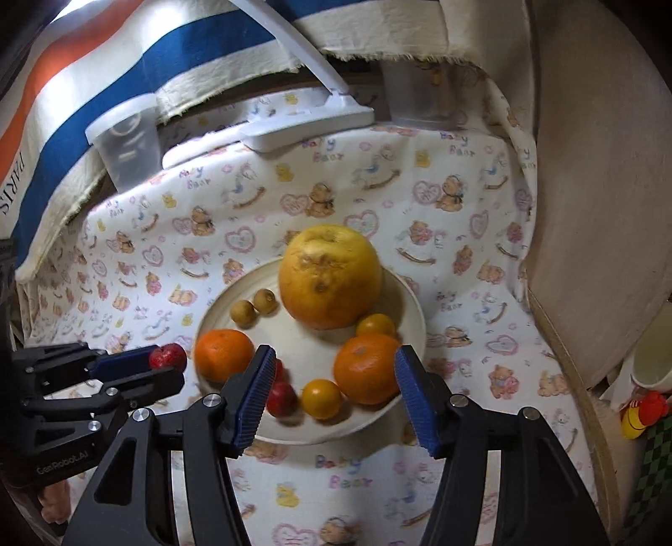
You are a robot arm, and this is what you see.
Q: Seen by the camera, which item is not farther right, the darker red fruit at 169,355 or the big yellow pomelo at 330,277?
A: The darker red fruit
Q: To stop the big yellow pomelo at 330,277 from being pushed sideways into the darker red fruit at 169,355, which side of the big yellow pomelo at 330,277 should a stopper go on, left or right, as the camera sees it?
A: Left
